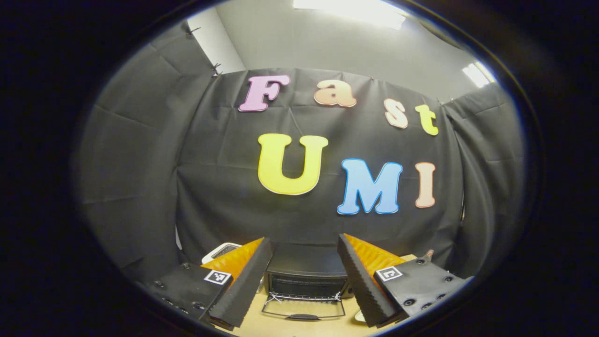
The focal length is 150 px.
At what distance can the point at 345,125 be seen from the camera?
0.736 m

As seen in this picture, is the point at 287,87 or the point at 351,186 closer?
the point at 351,186

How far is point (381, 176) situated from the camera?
27.41 inches

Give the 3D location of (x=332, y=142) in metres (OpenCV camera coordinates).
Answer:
(0.162, -0.162, 0.732)

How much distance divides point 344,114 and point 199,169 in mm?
880

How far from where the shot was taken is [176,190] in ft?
2.104

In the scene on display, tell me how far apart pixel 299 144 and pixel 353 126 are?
0.315 meters

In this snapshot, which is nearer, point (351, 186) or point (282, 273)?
point (282, 273)

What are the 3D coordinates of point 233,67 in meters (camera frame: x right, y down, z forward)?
(-1.055, -1.867, 1.633)

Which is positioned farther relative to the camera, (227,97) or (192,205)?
(227,97)

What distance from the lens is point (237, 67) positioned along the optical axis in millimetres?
1732

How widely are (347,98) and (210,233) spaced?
120.5 centimetres

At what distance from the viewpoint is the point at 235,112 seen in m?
0.787

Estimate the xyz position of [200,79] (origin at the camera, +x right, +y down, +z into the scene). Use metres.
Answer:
(-0.727, -0.751, 0.697)

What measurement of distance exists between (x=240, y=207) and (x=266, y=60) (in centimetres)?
253.0

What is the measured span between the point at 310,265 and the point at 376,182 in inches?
21.39

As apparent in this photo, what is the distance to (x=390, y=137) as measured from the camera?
0.714m

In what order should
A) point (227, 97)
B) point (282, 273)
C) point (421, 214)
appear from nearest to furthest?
point (282, 273)
point (421, 214)
point (227, 97)

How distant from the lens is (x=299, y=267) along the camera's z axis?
404 mm

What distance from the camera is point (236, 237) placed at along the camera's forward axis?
697mm

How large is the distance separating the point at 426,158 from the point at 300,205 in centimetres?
83.9

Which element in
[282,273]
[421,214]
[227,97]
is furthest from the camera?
[227,97]

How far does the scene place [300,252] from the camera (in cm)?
51.2
